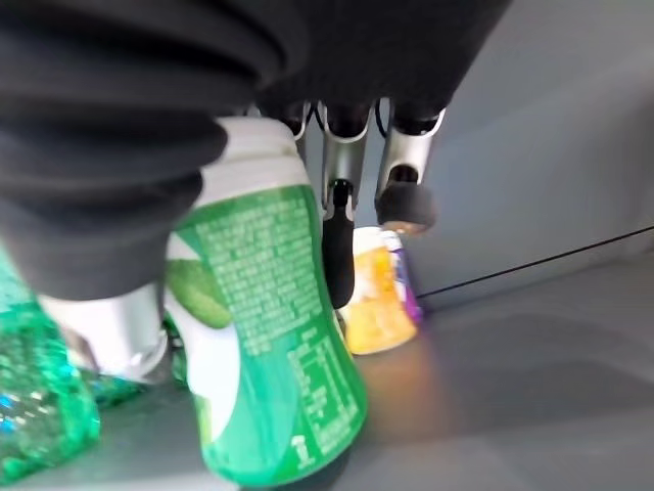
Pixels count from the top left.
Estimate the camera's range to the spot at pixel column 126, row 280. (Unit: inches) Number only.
2.6
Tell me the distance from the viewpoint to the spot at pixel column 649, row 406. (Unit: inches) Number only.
3.5
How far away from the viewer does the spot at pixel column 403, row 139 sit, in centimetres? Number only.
11.5
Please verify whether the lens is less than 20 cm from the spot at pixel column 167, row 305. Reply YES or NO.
YES
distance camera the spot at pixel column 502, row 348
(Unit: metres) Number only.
0.172
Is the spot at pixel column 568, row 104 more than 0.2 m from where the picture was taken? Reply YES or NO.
YES
